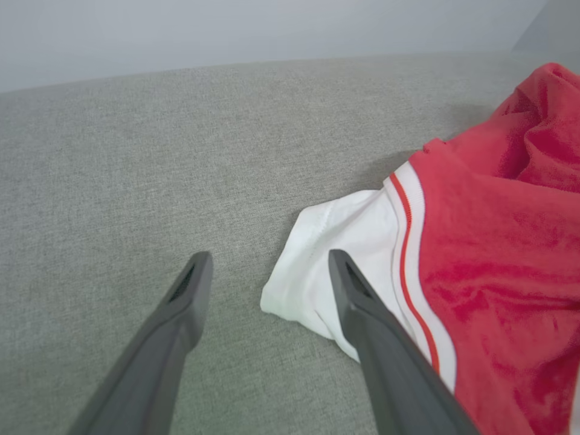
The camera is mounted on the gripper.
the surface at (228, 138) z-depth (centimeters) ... 23.7
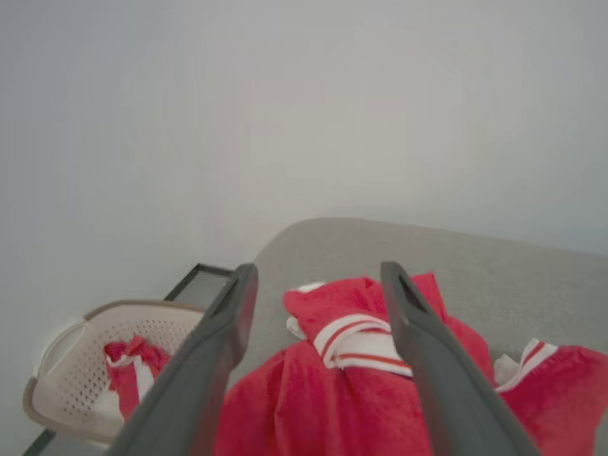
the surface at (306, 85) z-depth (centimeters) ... 53.3
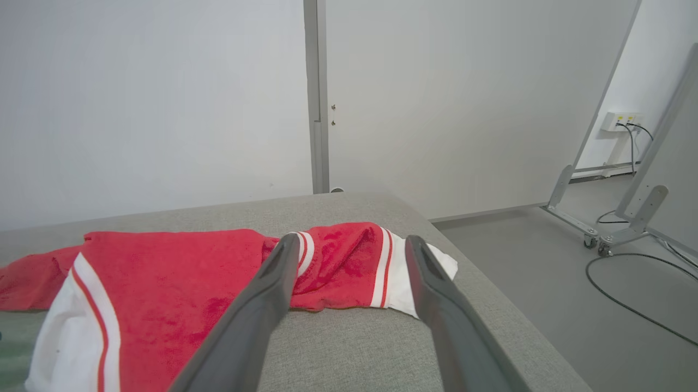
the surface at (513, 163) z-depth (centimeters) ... 91.4
